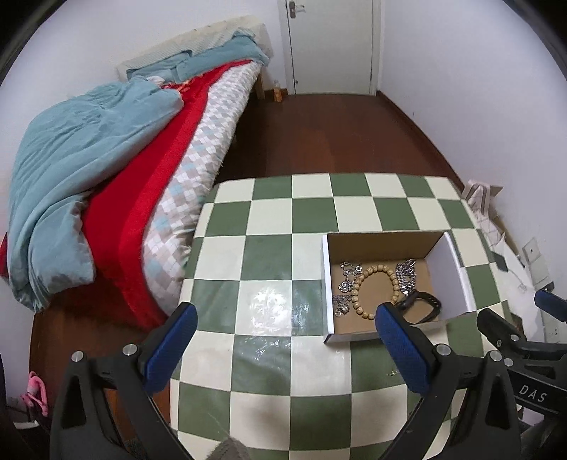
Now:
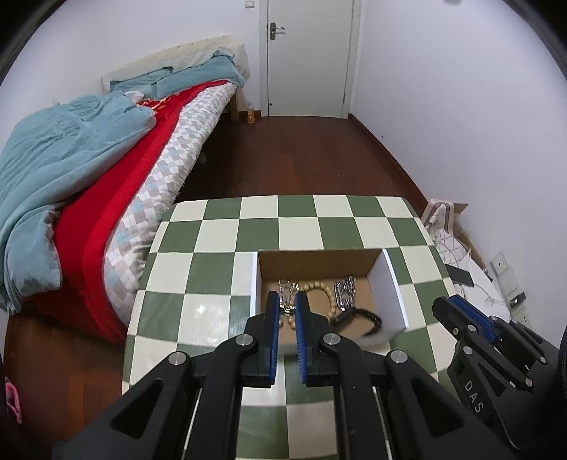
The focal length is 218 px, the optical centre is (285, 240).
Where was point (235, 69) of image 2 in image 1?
[258, 48]
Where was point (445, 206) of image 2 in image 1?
[483, 188]
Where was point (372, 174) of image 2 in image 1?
[406, 153]
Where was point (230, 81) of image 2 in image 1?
[254, 61]
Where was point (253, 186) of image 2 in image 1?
[287, 165]
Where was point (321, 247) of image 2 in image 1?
[381, 228]
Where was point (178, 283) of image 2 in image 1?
[231, 269]
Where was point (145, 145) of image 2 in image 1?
[176, 127]
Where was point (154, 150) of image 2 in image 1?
[186, 131]
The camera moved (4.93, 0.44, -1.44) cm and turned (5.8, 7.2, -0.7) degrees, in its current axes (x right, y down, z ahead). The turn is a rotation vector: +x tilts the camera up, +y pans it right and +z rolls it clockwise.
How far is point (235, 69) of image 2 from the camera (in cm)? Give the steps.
In image 1: (258, 48)
Lens distortion: too large to triangulate
Depth ~ 130.6 cm
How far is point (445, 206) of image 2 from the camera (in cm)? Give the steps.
In image 1: (483, 188)
Lens distortion: too large to triangulate
Depth ~ 63.4 cm
